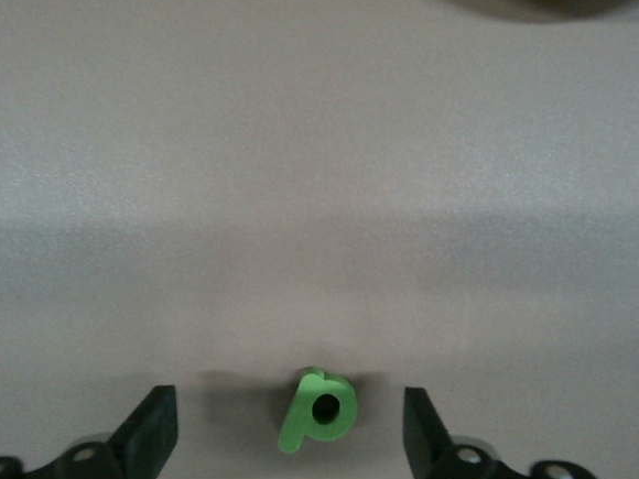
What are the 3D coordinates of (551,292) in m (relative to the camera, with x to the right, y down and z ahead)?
(0.090, 0.021, 0.165)

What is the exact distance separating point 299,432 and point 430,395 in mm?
53

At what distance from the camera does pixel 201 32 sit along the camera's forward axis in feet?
0.513

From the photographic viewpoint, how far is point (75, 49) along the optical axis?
0.155m

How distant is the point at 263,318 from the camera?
6.35 inches

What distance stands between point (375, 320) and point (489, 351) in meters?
0.047

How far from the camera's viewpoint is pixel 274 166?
0.523 feet

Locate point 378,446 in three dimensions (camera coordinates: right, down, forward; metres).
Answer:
(0.023, 0.081, 0.165)

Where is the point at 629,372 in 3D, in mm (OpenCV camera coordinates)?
(123, 53, 167)

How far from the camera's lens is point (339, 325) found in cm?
16.2

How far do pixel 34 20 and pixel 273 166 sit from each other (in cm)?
10.0

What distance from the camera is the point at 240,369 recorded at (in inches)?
6.36

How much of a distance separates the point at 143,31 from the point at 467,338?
0.167 m

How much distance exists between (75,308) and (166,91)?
0.288 ft

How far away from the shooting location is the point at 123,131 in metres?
0.157

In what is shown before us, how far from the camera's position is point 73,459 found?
0.102 m

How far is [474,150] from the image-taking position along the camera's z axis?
0.162m

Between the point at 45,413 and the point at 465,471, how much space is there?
152mm
